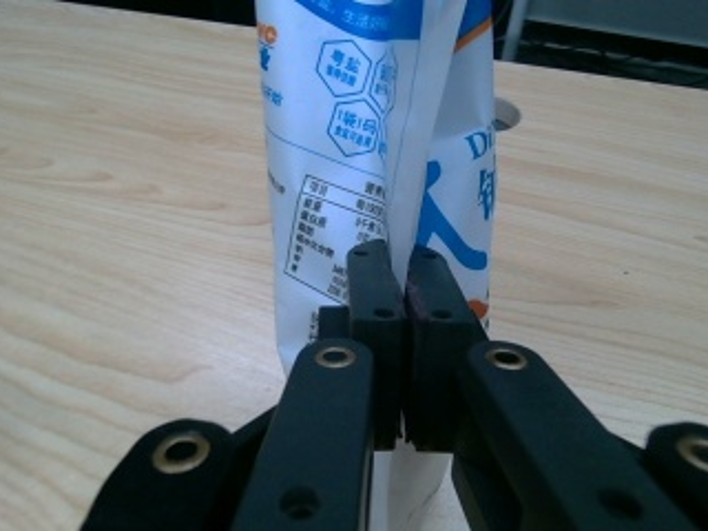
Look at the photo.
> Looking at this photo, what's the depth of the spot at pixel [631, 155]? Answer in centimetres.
It's about 30.3 centimetres away.
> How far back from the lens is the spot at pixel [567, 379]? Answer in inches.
It's 7.9 inches away.
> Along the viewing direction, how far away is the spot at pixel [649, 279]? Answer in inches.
That's 9.3 inches.
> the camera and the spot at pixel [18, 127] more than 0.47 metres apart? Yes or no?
No
